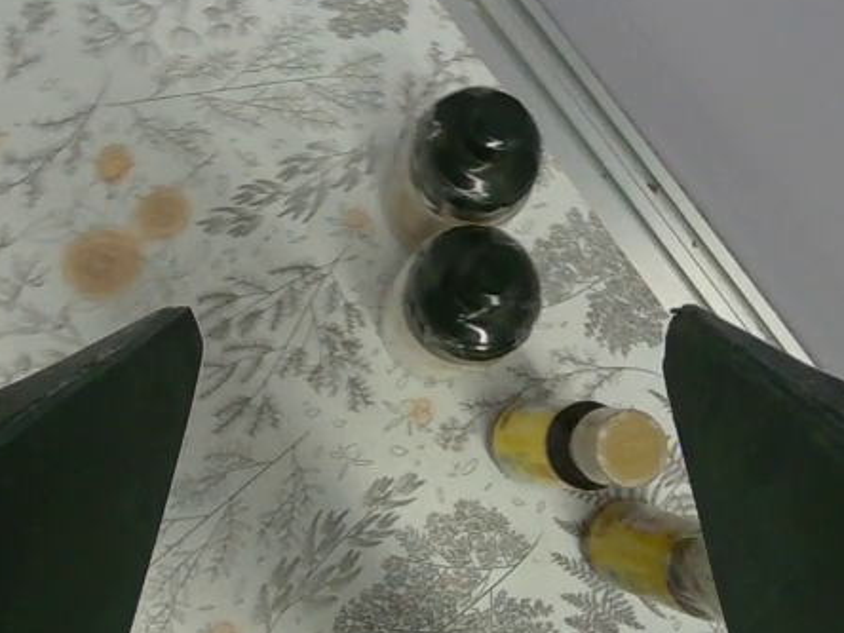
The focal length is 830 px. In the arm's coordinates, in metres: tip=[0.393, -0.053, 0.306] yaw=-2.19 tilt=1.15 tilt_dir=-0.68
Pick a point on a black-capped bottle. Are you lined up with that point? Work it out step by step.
Black-capped bottle: at (466, 291)
Spot straight below the gripper: (352, 409)
Error right in the image ≈ 0.037 m
Error up in the image ≈ 0.039 m
Image right, in the arm's axes = (cos(yaw), sin(yaw)) = (cos(-2.19), sin(-2.19)) = (-0.580, -0.814)
Image up, in the arm's axes = (-sin(yaw), cos(yaw)) = (0.814, -0.580)
Move = error right × image right + error up × image up = 0.037 × (-0.580, -0.814) + 0.039 × (0.814, -0.580) = (0.010, -0.053) m
New position = tip + move = (0.393, -0.053) + (0.010, -0.053) = (0.403, -0.106) m
Length of the move = √(0.010² + (-0.053)²) = 0.054 m
Lined up (within 0.02 m)? 0.054 ≥ 0.02, so no
